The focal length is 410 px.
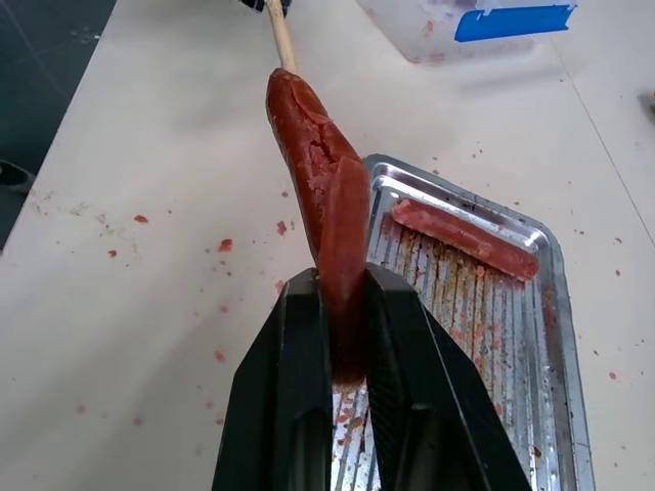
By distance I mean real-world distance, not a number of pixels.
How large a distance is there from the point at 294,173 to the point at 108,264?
0.378 ft

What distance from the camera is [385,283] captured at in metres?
0.078

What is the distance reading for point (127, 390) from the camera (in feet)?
0.497

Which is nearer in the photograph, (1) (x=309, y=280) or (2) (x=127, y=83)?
(1) (x=309, y=280)

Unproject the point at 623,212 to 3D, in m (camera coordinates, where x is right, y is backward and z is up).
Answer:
(0.232, -0.306, 0.025)

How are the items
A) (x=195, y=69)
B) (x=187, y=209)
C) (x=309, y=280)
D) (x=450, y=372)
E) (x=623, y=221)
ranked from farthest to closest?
1. (x=623, y=221)
2. (x=195, y=69)
3. (x=187, y=209)
4. (x=309, y=280)
5. (x=450, y=372)

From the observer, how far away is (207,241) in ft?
0.635

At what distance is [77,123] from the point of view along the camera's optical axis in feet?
0.668

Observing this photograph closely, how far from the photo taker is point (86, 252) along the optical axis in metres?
0.174

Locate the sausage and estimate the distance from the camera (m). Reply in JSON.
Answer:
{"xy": [326, 195], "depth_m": 0.092}

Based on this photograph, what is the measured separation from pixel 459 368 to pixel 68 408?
0.144 metres

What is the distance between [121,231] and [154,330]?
0.050m

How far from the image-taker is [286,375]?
0.061 m

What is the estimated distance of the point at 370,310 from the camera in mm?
78

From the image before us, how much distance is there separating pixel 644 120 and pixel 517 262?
0.967 ft

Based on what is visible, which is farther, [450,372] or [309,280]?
[309,280]

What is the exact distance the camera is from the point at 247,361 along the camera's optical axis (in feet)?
0.219

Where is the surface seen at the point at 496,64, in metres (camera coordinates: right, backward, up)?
(0.158, -0.360, 0.162)
